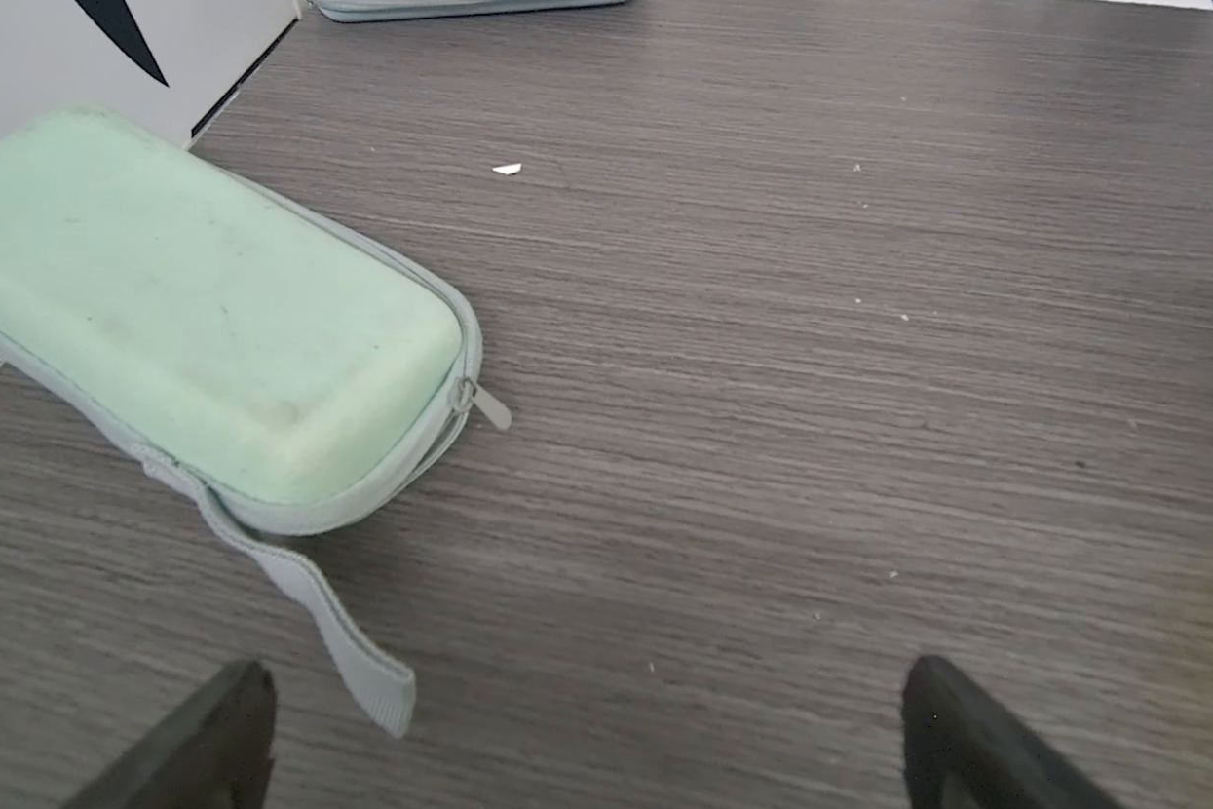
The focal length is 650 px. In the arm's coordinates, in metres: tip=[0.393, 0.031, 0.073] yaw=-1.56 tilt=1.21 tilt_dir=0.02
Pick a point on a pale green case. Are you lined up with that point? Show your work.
Pale green case: pixel (247, 341)
Where the gripper would land if lowered straight down: (566, 794)
Gap right in the picture ≈ -0.076 m
Gap up in the picture ≈ 0.081 m
Picture right, in the arm's axes = (cos(yaw), sin(yaw)) = (cos(-1.56), sin(-1.56)) = (0.011, -1.000)
Picture up, in the arm's axes = (-sin(yaw), cos(yaw)) = (1.000, 0.011)
Move = gap right · picture right + gap up · picture up = -0.076 · (0.011, -1.000) + 0.081 · (1.000, 0.011) = (0.080, 0.077) m
New position = tip + move = (0.393, 0.031) + (0.080, 0.077) = (0.473, 0.108) m
Length of the move = √(0.080² + 0.077²) = 0.111 m
Lined up (within 0.02 m)? 0.111 ≥ 0.02, so no
